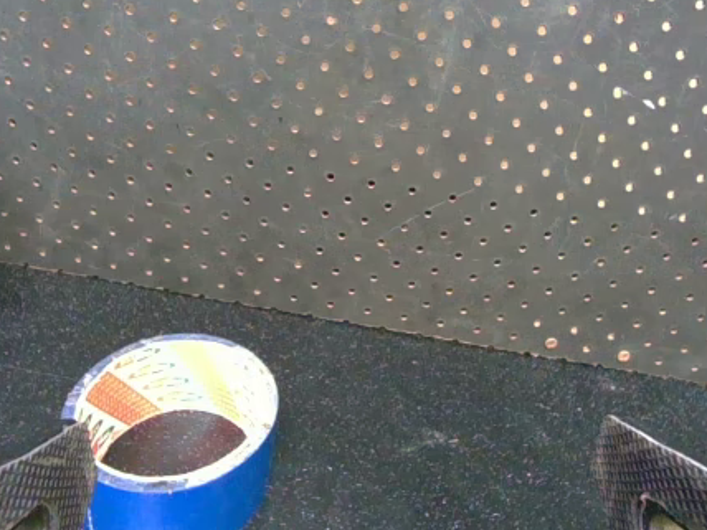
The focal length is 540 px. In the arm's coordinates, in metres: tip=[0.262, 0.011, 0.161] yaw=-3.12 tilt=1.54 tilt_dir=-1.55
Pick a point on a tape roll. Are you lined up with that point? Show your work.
Tape roll: at (175, 440)
Going straight down, the gripper lands: below the image
Gap right in the image ~ -0.068 m
Gap up in the image ~ 0.122 m
Image right, in the arm's axes = (cos(yaw), sin(yaw)) = (cos(-3.12), sin(-3.12)) = (-1.000, -0.022)
Image up, in the arm's axes = (-sin(yaw), cos(yaw)) = (0.022, -1.000)
Move = gap right * image right + gap up * image up = -0.068 * (-1.000, -0.022) + 0.122 * (0.022, -1.000) = (0.071, -0.121) m
Goal = tip + move = (0.262, 0.011) + (0.071, -0.121) = (0.333, -0.110) m
Length of the move = sqrt(0.071**2 + (-0.121)**2) = 0.140 m
Lined up (within 0.02 m)? 0.140 >= 0.02, so no
